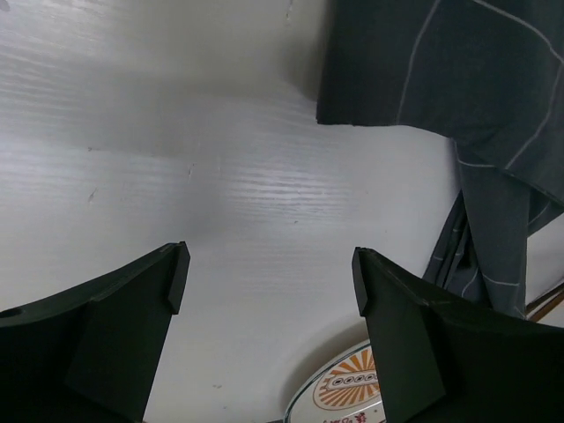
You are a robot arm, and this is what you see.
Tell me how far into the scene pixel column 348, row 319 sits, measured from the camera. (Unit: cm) Close to 31.2 cm.
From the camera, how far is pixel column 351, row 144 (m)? Depth: 0.207 m.
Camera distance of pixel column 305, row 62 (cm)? Approximately 17.0 cm.
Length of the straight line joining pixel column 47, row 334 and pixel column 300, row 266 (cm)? About 19.4 cm, straight-line.
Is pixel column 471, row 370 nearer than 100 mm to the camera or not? Yes
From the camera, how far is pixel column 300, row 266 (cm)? 25.2 cm, roughly.
